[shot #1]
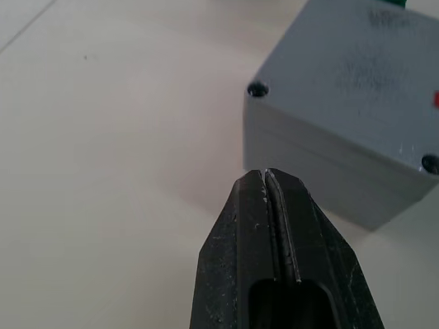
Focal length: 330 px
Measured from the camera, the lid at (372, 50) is 0.125 metres away.
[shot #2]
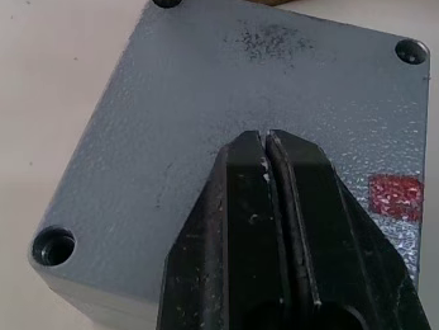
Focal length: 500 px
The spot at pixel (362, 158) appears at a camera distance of 0.107 metres.
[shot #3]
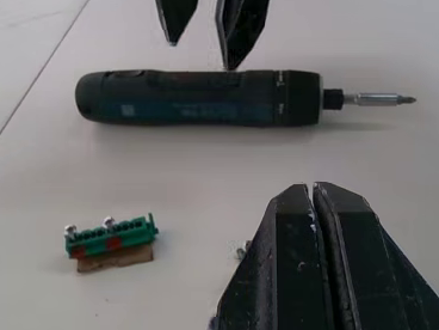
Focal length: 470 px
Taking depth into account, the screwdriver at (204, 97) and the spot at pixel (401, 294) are 0.269 metres apart.
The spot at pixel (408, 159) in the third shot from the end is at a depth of 0.101 metres.
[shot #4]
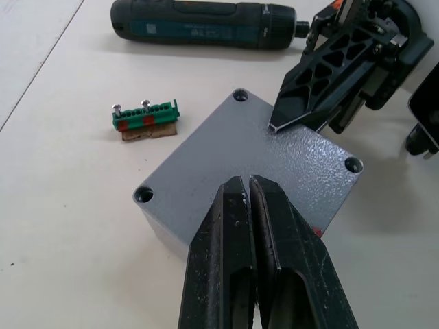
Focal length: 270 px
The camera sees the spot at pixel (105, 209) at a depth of 0.176 metres.
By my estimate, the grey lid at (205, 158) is 0.114 metres from the camera.
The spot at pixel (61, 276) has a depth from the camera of 0.153 metres.
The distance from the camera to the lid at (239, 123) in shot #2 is 0.109 metres.
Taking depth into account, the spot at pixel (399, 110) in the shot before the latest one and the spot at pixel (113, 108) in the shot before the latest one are 0.203 metres apart.
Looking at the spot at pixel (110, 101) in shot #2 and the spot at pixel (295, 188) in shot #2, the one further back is the spot at pixel (110, 101) in shot #2.
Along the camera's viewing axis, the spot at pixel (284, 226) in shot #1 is 0.066 metres out.
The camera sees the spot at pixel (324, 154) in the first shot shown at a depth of 0.117 metres.
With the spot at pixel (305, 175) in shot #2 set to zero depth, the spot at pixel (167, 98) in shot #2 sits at 0.032 metres.
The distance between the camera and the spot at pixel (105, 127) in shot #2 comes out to 0.107 metres.
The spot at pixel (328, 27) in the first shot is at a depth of 0.131 metres.
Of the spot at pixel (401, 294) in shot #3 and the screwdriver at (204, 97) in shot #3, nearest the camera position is the spot at pixel (401, 294) in shot #3.
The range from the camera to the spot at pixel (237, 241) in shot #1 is 0.063 metres.
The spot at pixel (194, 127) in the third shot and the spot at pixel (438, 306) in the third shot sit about 0.286 metres from each other.
